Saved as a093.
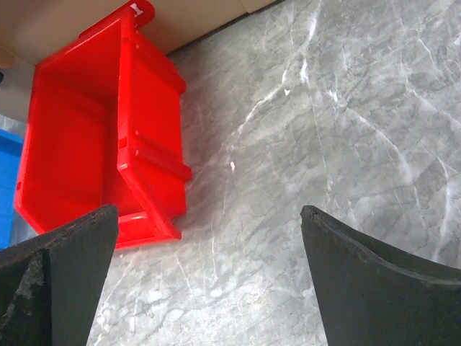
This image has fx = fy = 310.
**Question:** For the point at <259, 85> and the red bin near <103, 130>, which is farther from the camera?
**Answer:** the red bin near <103, 130>

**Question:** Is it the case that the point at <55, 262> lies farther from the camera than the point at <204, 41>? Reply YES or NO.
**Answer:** NO

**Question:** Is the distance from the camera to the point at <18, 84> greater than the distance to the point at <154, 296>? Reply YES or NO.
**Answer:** YES

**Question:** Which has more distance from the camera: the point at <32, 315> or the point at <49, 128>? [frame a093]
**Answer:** the point at <49, 128>

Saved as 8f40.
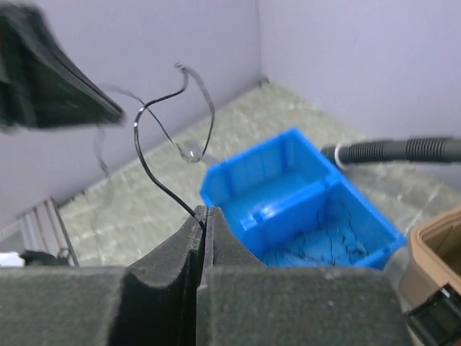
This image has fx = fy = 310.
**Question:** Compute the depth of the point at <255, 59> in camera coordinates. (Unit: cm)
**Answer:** 93.9 cm

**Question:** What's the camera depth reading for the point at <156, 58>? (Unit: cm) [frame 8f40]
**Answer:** 75.0 cm

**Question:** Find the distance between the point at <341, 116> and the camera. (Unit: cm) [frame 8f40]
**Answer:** 79.6 cm

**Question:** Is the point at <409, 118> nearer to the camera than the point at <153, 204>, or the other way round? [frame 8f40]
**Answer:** the point at <409, 118>

